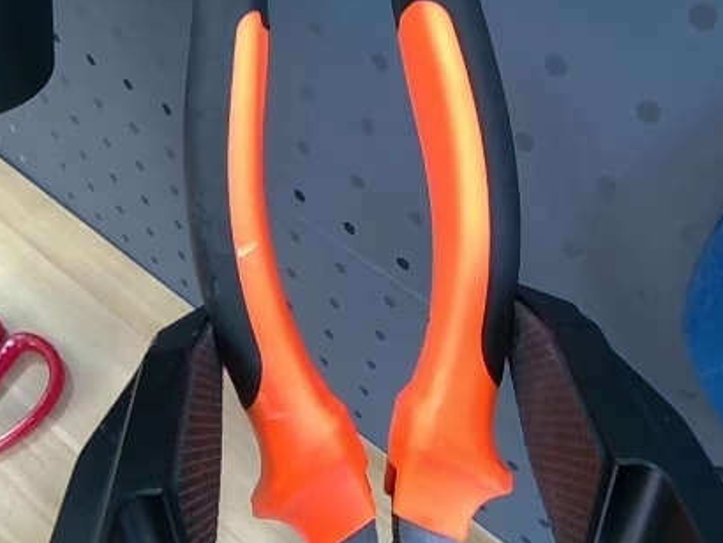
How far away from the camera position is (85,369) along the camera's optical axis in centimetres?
35.4

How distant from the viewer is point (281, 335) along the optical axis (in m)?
0.11

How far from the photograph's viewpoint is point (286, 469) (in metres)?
0.11

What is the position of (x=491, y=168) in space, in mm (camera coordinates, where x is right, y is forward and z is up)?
(21, 116, 17)

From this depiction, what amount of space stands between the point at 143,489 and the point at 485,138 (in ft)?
0.25

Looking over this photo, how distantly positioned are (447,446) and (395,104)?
15.4 cm

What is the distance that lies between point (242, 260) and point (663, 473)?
2.56 inches

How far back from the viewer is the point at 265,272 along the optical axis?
0.11m

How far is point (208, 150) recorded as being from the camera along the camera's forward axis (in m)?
0.11

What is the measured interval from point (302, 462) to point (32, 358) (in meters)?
0.29

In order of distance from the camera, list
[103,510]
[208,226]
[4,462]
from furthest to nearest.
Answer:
[4,462]
[208,226]
[103,510]

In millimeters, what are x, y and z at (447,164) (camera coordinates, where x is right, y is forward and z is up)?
(14, 116, 18)

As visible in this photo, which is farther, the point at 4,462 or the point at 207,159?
the point at 4,462

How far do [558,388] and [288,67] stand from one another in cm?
19.8

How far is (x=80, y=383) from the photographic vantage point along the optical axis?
349mm

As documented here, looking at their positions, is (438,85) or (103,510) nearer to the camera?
(103,510)

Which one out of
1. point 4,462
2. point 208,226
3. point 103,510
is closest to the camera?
point 103,510

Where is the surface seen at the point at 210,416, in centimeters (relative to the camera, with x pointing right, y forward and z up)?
(-2.3, 10.6, -2.2)

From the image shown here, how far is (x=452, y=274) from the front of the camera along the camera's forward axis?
4.46 inches

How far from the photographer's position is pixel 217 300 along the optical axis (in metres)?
0.11

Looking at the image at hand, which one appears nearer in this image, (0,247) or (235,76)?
(235,76)

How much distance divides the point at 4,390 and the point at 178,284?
105mm

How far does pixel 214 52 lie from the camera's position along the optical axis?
11.0 cm
